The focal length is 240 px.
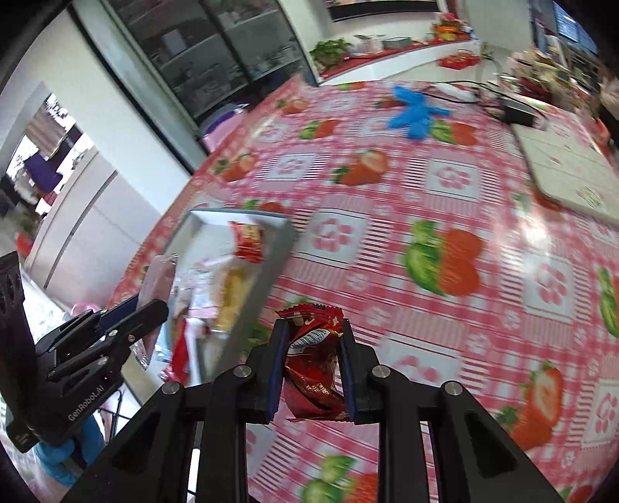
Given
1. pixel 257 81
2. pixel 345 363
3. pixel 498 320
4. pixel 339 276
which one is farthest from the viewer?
pixel 257 81

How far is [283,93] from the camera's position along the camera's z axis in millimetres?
485

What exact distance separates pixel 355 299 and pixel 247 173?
1.037ft

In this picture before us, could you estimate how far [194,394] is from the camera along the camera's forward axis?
7.1 cm

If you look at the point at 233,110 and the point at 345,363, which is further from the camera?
the point at 233,110

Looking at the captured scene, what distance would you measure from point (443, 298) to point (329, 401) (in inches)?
5.67

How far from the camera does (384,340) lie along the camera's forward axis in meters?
0.189

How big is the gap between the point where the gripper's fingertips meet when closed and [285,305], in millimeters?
115

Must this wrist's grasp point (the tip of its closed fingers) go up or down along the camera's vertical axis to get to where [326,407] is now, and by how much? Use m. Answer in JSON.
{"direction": "down", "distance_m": 0.031}

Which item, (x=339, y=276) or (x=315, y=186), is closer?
(x=339, y=276)

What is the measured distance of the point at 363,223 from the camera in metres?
0.259

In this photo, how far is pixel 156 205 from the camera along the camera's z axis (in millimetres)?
1070

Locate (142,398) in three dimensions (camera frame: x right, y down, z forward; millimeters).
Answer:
(-216, 171, 211)

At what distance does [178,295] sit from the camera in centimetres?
26.4

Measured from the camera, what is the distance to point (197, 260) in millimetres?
325

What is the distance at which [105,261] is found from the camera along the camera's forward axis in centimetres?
112.3

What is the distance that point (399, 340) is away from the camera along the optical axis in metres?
0.185

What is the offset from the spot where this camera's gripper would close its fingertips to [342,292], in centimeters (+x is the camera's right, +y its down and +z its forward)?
(2.8, -1.0, 9.7)

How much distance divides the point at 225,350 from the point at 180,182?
1.194 metres

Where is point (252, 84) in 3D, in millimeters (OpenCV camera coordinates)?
(-386, -1176, 1195)

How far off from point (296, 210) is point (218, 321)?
16.8 centimetres

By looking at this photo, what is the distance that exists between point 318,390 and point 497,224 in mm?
240

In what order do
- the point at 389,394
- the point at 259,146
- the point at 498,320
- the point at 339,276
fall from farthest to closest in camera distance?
the point at 259,146 > the point at 339,276 > the point at 498,320 > the point at 389,394

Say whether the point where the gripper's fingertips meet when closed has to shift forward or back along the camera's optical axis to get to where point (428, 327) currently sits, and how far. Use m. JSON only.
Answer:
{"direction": "forward", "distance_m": 0.051}

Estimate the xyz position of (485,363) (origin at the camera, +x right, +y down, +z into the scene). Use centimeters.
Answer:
(14.2, 8.1, 14.5)

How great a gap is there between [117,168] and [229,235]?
1.071 meters

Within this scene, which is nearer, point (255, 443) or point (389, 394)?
point (389, 394)
